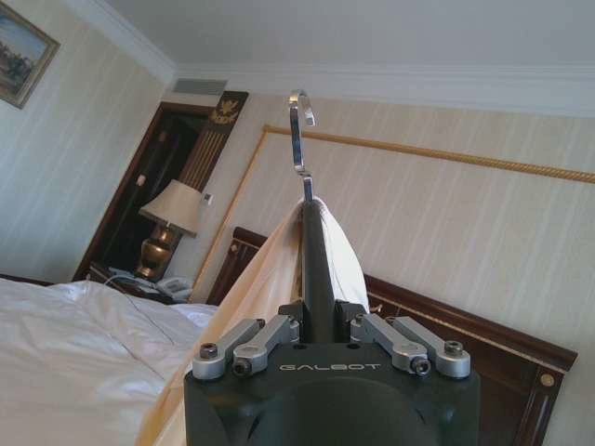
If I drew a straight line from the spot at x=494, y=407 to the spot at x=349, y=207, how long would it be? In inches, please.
I get 48.8in.
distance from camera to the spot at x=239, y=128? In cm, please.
It's about 297.1cm away.
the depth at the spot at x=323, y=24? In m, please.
I'd estimate 2.277m.
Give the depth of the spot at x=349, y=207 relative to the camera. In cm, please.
Depth: 223.4cm.
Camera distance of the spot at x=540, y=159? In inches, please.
It's 71.2in away.
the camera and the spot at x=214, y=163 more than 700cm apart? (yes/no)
no
